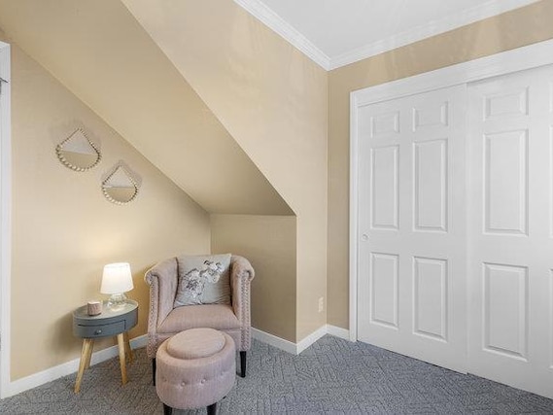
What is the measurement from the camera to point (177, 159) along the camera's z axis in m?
2.44

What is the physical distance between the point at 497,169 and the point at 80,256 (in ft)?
10.0

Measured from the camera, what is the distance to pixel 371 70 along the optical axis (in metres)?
2.65

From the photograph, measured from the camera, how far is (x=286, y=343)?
101 inches

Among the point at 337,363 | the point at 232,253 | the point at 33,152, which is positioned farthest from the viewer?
the point at 232,253

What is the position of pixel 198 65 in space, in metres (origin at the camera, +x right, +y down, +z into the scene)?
(-0.46, -0.83, 1.77)

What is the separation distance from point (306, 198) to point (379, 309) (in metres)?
1.15

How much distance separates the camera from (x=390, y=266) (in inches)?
102

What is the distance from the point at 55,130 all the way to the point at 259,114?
145cm

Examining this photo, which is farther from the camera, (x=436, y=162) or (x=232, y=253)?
(x=232, y=253)

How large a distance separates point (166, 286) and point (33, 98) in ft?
5.14

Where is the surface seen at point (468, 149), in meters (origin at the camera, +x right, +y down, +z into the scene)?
(1.39, -0.42, 2.24)

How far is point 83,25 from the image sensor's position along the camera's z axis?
5.32ft

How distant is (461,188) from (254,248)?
1735 mm

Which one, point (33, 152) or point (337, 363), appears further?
point (337, 363)

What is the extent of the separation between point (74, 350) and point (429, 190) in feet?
9.63

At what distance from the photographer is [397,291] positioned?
257 cm

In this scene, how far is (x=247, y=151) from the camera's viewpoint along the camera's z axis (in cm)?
209

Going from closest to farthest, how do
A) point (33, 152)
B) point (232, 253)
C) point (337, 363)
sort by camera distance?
1. point (33, 152)
2. point (337, 363)
3. point (232, 253)

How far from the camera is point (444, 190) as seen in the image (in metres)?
2.33

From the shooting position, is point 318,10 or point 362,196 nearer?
point 318,10

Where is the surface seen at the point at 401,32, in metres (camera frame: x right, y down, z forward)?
(0.99, -1.38, 2.43)

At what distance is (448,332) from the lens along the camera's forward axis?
2.33 metres
